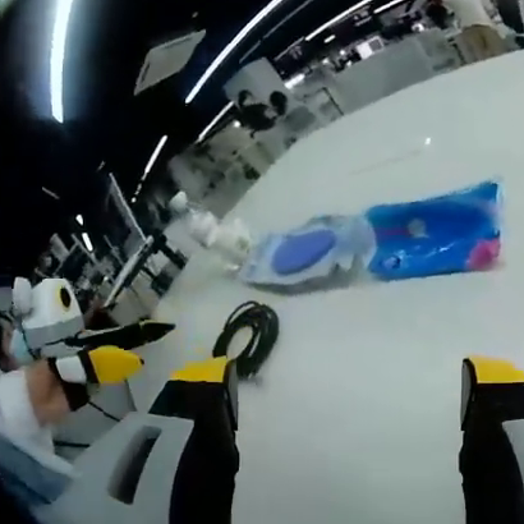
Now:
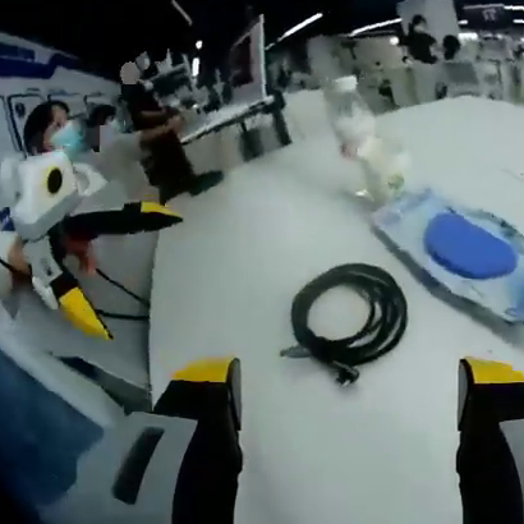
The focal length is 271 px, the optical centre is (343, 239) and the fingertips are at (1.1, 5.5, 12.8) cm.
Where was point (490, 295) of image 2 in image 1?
[319, 269]
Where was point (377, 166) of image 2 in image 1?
[225, 243]
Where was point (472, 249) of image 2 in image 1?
[303, 250]
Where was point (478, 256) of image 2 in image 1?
[308, 251]
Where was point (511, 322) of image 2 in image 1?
[333, 274]
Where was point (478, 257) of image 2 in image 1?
[309, 252]
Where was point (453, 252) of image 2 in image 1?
[291, 261]
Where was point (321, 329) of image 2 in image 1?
[232, 356]
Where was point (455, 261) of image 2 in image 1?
[293, 265]
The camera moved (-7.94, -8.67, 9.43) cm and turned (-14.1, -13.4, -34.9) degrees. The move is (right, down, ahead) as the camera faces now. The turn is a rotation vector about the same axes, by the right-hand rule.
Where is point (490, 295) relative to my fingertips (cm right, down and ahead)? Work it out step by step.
Match in image 1: (319, 269)
Lens distortion: too large to triangulate
Estimated depth ≈ 20.9 cm
Right of the camera ≈ 12.8 cm
Down from the camera ≈ 4.9 cm
From the fingertips = (right, down, depth) - fingertips = (12.8, 4.9, 20.9) - (1.1, 5.5, 12.8) = (11.7, -0.6, 8.1) cm
Between the fingers? no
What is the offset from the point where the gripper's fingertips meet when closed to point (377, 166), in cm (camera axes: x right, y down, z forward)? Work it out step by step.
Match in image 1: (225, 243)
Lens distortion: too large to triangulate
Estimated depth ≈ 31.2 cm
Right of the camera ≈ 4.0 cm
Down from the camera ≈ -8.7 cm
From the fingertips = (right, down, depth) - fingertips = (4.0, -8.7, 31.2) - (1.1, 5.5, 12.8) = (2.9, -14.2, 18.4) cm
Between the fingers? no
